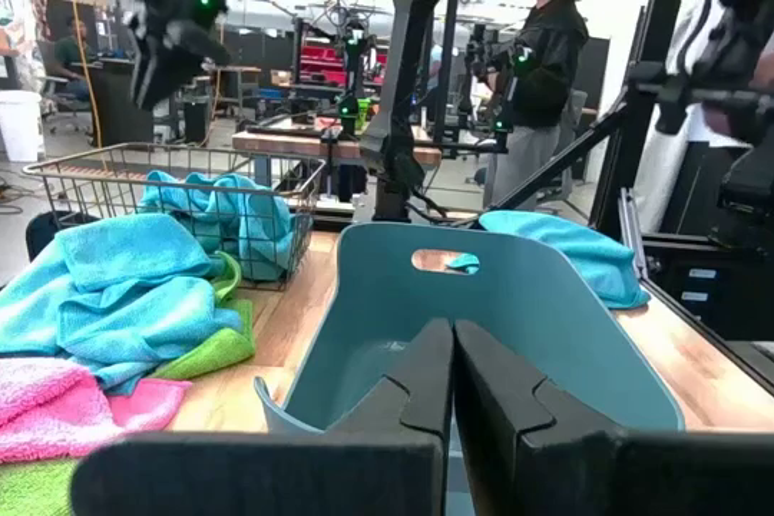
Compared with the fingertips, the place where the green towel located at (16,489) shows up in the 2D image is lower.
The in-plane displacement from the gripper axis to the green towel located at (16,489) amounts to 0.209 m left and 0.131 m down.
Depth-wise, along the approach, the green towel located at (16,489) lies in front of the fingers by 0.080 m.
